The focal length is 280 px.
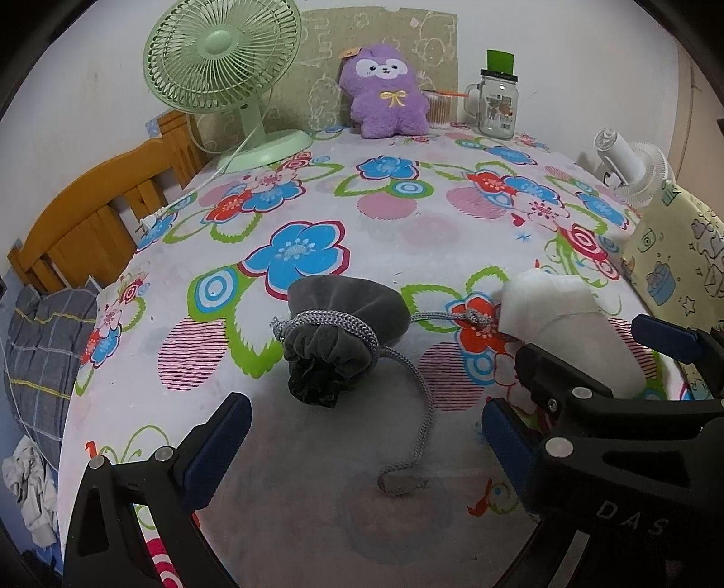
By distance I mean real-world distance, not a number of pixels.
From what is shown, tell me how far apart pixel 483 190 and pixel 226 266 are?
256mm

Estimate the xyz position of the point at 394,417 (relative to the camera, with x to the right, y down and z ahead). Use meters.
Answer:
(0.013, 0.046, 0.119)

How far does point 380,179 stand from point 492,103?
1.081ft

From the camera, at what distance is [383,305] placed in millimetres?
122

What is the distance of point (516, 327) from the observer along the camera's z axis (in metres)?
0.126

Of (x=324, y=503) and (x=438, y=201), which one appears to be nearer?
(x=324, y=503)

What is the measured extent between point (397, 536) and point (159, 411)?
0.466ft

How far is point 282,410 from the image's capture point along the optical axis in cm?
12.5

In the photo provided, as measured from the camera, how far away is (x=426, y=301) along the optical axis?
162 millimetres

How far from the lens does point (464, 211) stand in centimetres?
22.4

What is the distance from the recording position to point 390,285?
172mm

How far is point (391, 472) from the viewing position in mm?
103

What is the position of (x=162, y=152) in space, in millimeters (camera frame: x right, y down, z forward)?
(-414, -335, 382)

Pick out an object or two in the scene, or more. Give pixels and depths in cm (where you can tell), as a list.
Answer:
- green desk fan (222, 59)
- grey drawstring pouch (340, 334): 10.7 cm

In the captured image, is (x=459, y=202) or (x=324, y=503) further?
(x=459, y=202)

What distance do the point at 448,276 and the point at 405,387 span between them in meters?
0.082

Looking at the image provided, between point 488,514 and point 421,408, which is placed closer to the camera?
point 488,514

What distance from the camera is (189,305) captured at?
0.175 metres
